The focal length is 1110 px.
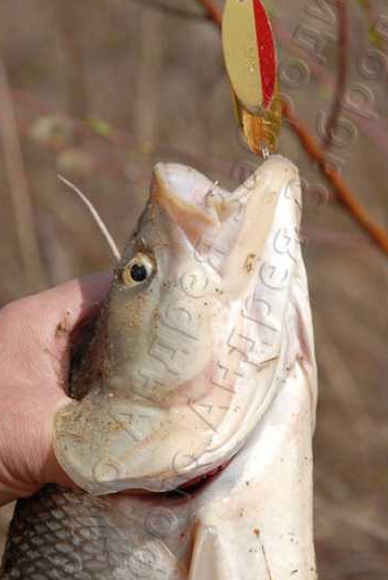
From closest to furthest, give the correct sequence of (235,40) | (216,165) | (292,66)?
(235,40) < (292,66) < (216,165)

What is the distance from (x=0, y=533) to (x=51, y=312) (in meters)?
2.61

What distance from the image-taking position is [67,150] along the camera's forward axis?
126 inches

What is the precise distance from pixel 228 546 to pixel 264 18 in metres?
0.72

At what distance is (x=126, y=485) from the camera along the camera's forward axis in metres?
1.51

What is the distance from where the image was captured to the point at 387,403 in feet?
15.6

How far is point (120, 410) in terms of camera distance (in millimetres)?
1557

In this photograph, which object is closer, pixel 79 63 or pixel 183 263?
pixel 183 263

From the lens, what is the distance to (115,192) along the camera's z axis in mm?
5699

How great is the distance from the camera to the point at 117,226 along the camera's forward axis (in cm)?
549

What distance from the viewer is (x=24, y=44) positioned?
6810mm

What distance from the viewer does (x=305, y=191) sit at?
91.1 inches

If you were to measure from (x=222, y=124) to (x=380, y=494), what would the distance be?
2148 millimetres

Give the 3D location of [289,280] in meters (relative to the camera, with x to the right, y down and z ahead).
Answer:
(0.13, -0.01, 1.53)

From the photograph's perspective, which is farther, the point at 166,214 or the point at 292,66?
the point at 292,66

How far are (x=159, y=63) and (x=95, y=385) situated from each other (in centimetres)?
462

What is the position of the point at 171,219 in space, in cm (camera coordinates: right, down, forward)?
(-3, -10, 155)

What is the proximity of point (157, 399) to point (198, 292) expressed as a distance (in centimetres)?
16

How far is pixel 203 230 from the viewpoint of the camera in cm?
155

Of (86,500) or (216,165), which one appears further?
(216,165)

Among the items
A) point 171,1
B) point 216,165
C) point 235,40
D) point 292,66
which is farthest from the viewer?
point 171,1

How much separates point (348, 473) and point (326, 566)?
1.59 ft

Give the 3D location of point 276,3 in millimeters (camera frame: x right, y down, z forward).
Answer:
(436, -1504, 5827)
